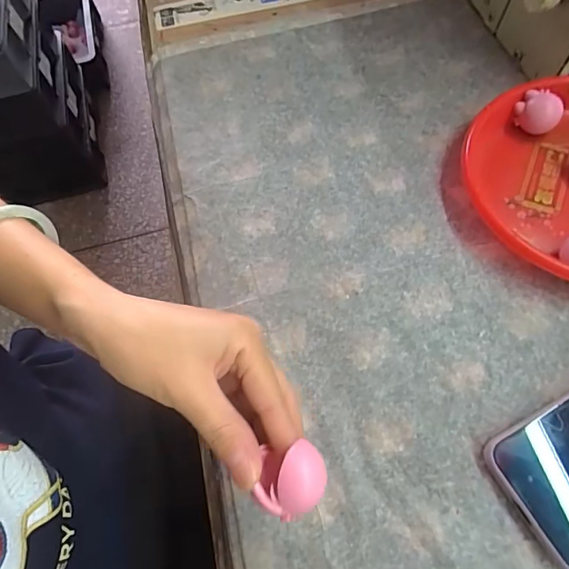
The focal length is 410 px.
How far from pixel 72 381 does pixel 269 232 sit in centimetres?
19.4

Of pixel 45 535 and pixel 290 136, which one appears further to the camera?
pixel 290 136

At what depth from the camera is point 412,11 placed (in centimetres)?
41.3

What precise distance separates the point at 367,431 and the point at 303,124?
9.93 inches

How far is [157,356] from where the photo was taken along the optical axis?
0.183m

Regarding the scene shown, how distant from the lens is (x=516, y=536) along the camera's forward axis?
0.231 m

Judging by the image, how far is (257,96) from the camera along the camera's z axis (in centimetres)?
37.1

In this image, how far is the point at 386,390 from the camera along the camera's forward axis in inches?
10.41

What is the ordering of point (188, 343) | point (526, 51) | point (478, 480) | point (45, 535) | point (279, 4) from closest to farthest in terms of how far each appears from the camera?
point (188, 343) → point (45, 535) → point (478, 480) → point (526, 51) → point (279, 4)

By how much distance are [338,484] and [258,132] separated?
0.912 feet

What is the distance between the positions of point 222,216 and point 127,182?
113.0 centimetres

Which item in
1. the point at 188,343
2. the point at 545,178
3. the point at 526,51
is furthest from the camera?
the point at 526,51

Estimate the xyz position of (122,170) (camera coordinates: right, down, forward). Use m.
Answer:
(-0.545, -0.383, 1.389)

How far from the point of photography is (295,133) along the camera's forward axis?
354mm

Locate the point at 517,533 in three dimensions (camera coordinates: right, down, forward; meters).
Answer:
(0.131, 0.140, 0.231)

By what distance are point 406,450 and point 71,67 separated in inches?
61.16

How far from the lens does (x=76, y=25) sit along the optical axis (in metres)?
1.669

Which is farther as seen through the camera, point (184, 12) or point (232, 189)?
point (184, 12)

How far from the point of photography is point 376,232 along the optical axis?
0.311 m

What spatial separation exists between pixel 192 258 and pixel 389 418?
17.9cm

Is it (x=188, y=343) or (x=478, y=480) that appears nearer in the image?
(x=188, y=343)

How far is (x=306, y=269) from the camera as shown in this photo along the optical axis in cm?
30.0

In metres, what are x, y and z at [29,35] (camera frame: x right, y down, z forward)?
(-0.669, -0.652, 1.089)
